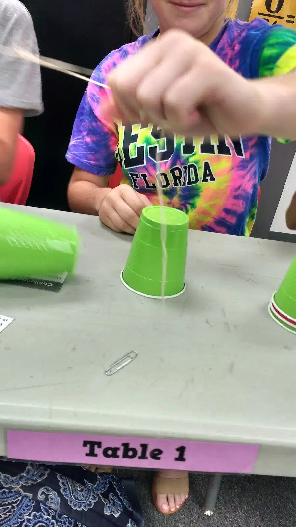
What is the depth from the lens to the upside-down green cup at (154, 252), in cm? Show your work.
Opposite edges: (154, 205), (154, 298)
Physical span across the line of sight ≈ 11.9 cm
Span in pixels = 298 − 205 = 93 px
Focal length ≈ 350 px
Depth = focal length × physical span ÷ span in pixels = 350 × 11.9 ÷ 93 = 44.8 cm
